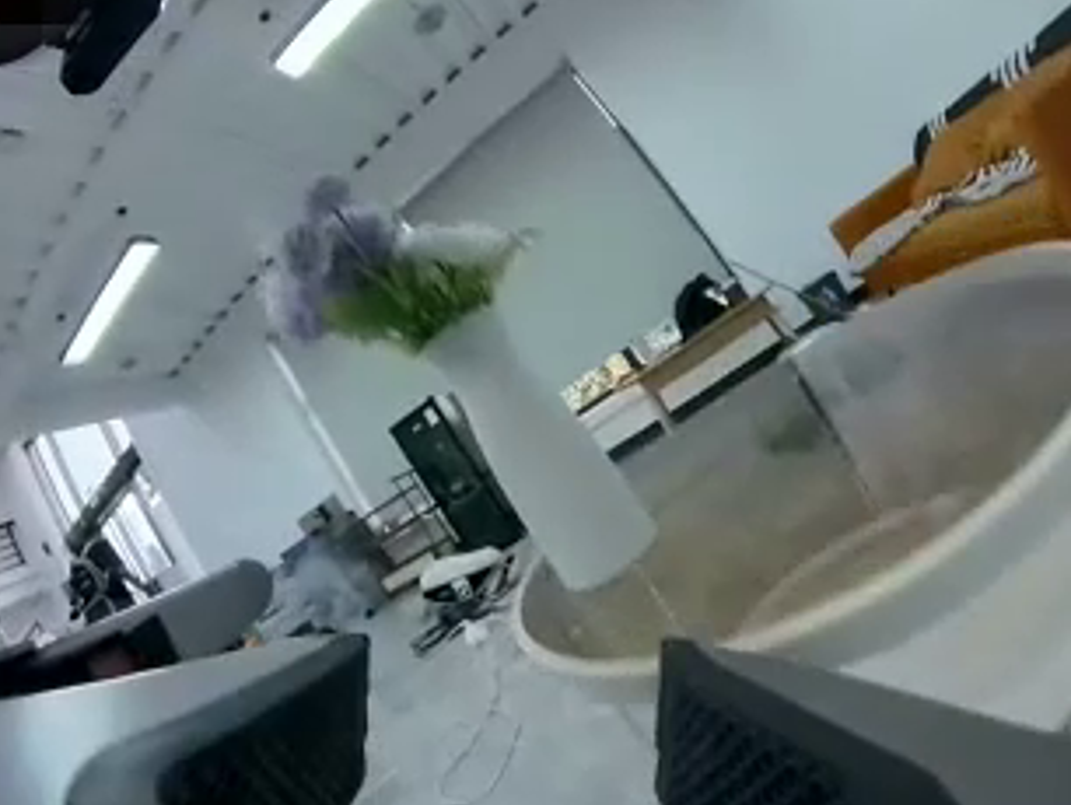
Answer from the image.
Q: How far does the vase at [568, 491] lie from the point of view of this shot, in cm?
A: 38.9
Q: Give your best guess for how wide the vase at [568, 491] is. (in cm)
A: 7.4
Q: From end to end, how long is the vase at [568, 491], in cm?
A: 22.2
